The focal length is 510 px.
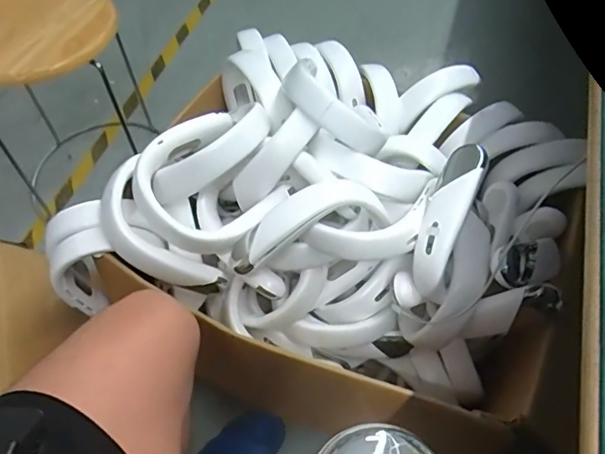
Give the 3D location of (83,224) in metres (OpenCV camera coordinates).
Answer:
(-0.305, -0.003, 0.712)

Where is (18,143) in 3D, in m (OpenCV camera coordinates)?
(-0.798, -0.234, 1.437)

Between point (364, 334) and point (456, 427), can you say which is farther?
point (364, 334)

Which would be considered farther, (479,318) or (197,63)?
(197,63)

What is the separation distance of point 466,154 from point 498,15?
47.17 inches

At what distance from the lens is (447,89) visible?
0.843 metres

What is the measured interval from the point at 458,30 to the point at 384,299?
1.240 metres

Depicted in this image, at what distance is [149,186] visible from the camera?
2.393 ft

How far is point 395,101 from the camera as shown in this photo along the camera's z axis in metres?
0.855

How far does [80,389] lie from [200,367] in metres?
0.255

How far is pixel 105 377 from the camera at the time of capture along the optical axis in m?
0.436

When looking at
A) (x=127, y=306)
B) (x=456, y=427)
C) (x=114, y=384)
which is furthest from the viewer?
(x=456, y=427)

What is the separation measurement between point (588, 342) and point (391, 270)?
46.2 cm

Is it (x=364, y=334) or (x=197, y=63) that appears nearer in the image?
(x=364, y=334)

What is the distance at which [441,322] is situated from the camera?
0.683 metres

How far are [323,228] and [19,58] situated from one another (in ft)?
2.124

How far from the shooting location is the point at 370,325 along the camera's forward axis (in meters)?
0.765

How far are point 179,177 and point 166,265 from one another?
12.3cm

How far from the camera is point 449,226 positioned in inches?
25.23

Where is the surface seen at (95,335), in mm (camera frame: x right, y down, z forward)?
(-194, 102, 481)

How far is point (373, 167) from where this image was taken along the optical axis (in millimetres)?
751

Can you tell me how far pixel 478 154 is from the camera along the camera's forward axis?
652mm

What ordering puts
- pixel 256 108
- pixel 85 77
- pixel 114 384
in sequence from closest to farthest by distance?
1. pixel 114 384
2. pixel 256 108
3. pixel 85 77
